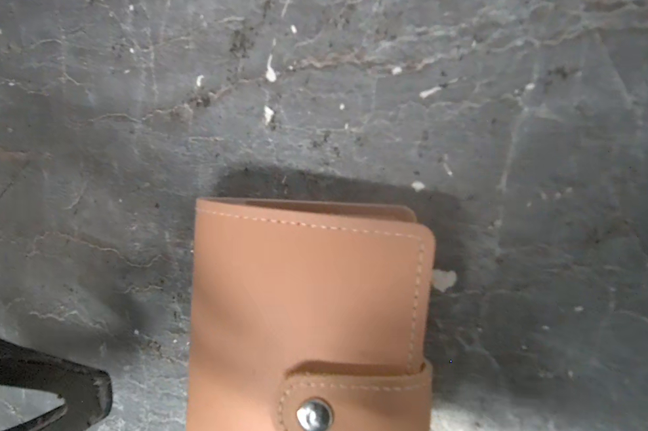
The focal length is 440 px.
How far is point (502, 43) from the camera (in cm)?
12.2
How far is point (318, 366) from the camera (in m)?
0.126
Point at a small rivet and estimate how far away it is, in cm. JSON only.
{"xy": [316, 412], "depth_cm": 12.2}
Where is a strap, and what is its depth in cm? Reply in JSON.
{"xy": [377, 402], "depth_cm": 12.0}
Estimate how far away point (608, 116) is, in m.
0.114
